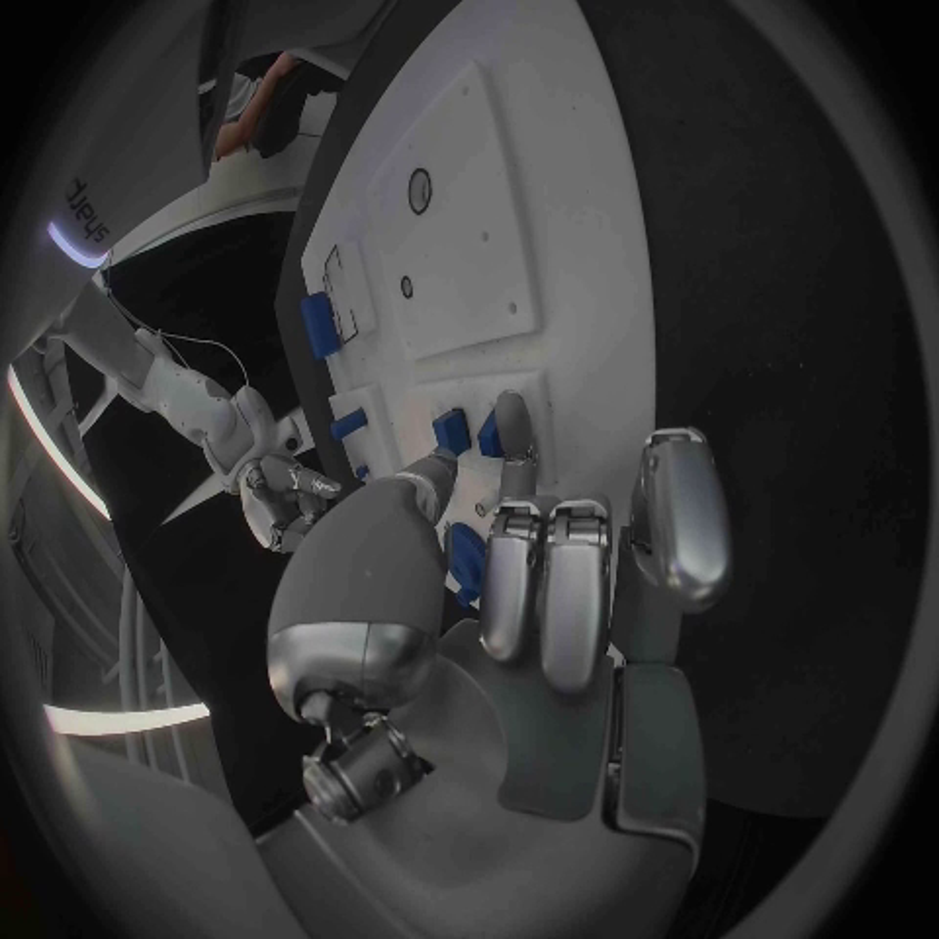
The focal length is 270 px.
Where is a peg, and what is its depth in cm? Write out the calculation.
Location: (445, 433)
Opposite edges: (434, 436), (469, 429)
Apparent size = sqrt((469 - 434)^2 + (436 - 429)^2) = 36 px
Actual size ≈ 2.1 cm
Depth = focal length * actual size / apparent size = 270 * 2.1 / 36 = 15.8 cm
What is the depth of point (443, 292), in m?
0.133
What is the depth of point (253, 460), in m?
0.287
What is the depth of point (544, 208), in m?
0.088
